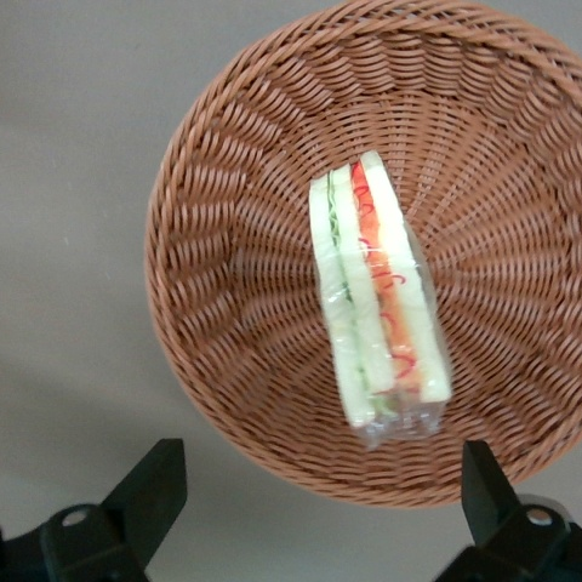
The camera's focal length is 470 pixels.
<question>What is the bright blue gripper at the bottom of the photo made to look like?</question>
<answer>The gripper isn't bright blue; its two visible fingers are black.</answer>
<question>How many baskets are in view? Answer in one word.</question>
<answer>One</answer>
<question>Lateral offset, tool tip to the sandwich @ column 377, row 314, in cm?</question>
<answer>2.0 cm right</answer>
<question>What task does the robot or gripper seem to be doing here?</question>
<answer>It seems to be picking up a wrapped sandwich from a basket or placing it there.</answer>
